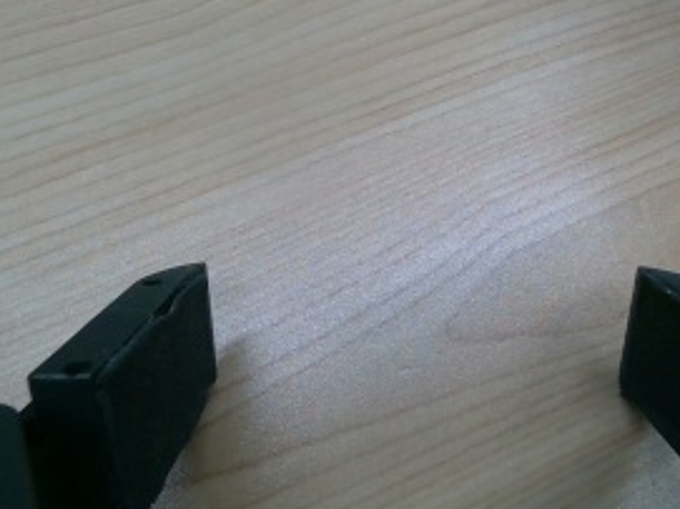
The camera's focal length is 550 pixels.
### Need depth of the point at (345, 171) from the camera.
131 mm

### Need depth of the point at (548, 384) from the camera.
104 mm

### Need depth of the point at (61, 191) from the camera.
129 mm

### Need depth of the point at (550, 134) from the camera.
136 mm

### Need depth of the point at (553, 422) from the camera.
100 mm

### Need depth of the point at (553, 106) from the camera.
140 mm

